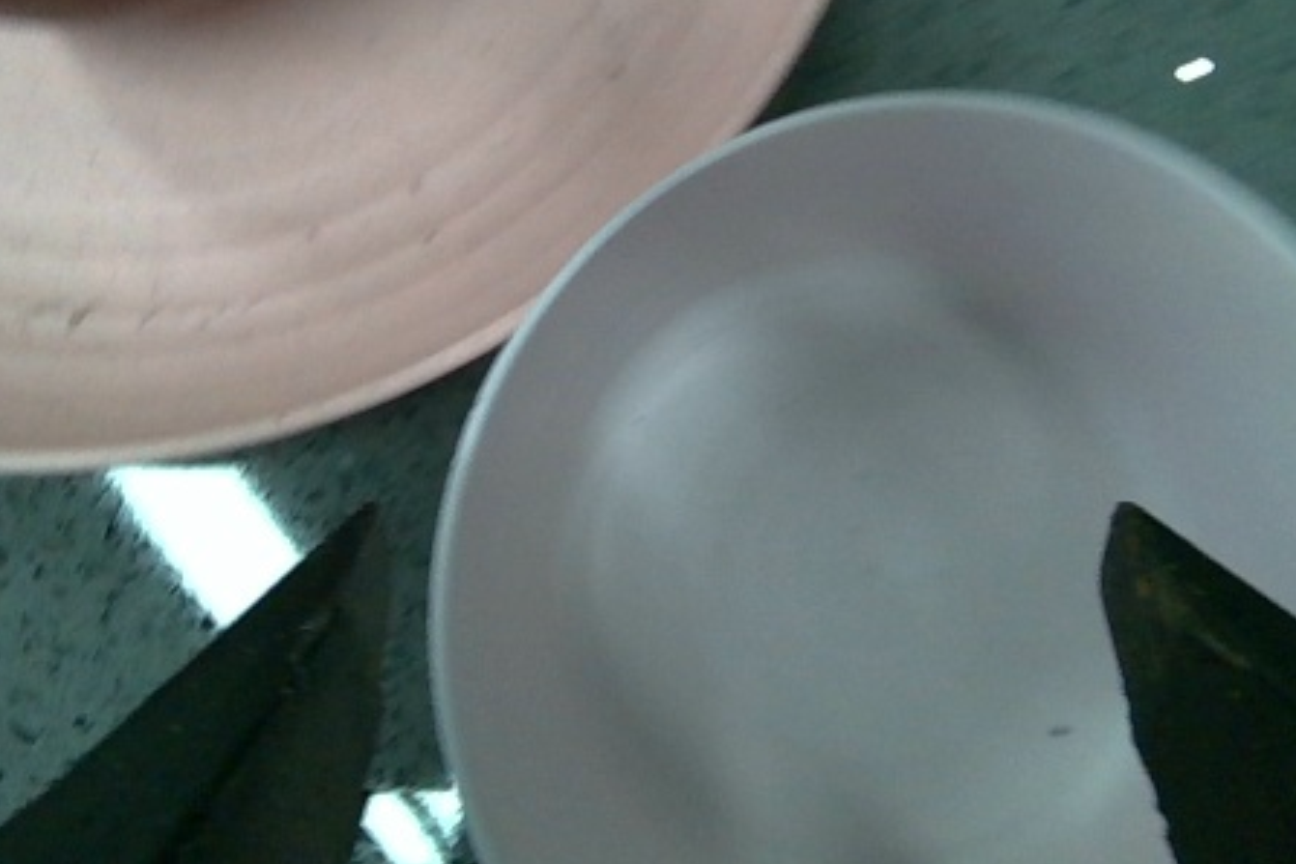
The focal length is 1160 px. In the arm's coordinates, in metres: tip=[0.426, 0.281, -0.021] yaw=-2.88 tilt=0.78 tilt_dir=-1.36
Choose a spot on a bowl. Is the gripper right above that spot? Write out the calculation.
Bowl: pixel (575, 323)
Where the gripper would land: (654, 551)
Error right in the image ≈ -0.012 m
Error up in the image ≈ 0.024 m
Image right, in the arm's axes = (cos(yaw), sin(yaw)) = (cos(-2.88), sin(-2.88)) = (-0.966, -0.259)
Image up, in the arm's axes = (-sin(yaw), cos(yaw)) = (0.259, -0.966)
Move = error right × image right + error up × image up = -0.012 × (-0.966, -0.259) + 0.024 × (0.259, -0.966) = (0.018, -0.020) m
Target = tip + move = (0.426, 0.281) + (0.018, -0.020) = (0.444, 0.261) m
Distance to move = √(0.018² + (-0.020)²) = 0.027 m
Lined up (within 0.02 m)? 0.027 ≥ 0.02, so no
